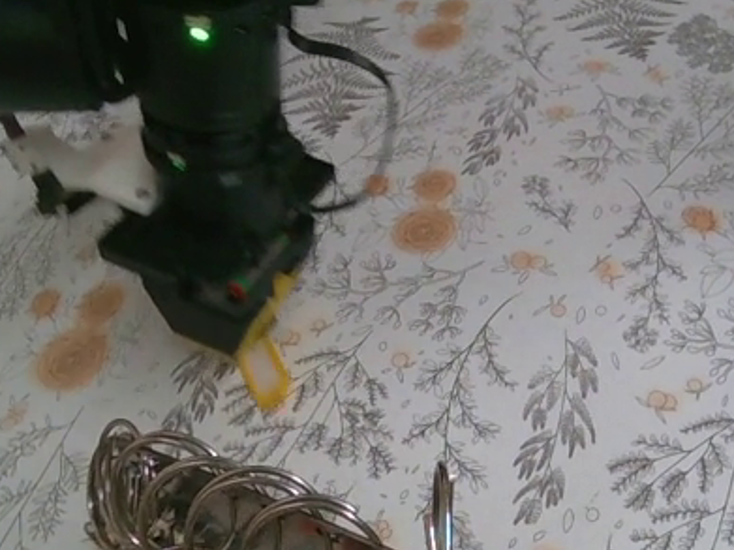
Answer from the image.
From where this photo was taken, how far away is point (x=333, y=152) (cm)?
51.9 centimetres

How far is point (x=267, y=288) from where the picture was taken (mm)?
339 millimetres

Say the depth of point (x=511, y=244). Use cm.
42.9 centimetres

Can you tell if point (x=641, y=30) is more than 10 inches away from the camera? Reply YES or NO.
YES

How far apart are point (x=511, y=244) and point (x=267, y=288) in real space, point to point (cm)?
16.0 centimetres

